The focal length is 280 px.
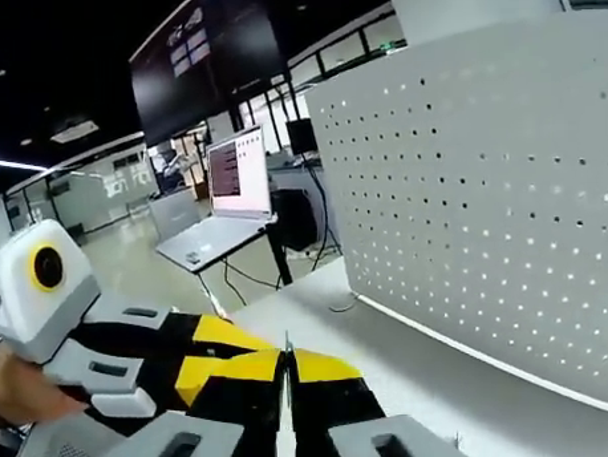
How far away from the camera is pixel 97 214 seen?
14.899 feet

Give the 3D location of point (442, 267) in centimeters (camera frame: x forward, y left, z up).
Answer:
(31.1, -16.9, -4.8)

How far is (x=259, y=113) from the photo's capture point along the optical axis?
16.888 feet

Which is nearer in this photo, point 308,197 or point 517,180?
point 517,180

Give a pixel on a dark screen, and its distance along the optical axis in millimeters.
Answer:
[211, 51], 539 millimeters

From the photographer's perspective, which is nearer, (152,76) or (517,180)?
(517,180)

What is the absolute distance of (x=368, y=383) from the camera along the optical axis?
32.0 cm

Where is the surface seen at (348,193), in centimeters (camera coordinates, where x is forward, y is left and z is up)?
(41.9, -6.7, 5.3)

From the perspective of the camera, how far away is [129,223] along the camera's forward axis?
480.7 cm

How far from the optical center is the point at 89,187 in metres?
4.406

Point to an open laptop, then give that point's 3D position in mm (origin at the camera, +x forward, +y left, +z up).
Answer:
[219, 202], at (890, 275, 84)

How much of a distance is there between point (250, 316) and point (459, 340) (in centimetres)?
38.4

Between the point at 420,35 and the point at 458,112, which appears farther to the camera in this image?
the point at 420,35

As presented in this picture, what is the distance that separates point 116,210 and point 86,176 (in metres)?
0.995

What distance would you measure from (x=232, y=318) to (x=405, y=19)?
9.847 feet

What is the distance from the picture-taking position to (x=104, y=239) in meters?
4.617

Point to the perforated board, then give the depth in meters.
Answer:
(505, 211), 0.217 meters

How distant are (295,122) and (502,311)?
9.190 ft

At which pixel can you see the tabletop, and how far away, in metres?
(437, 383), 0.283 metres

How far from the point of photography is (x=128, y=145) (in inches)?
184.65

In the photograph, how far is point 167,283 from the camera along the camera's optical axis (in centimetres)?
272.1
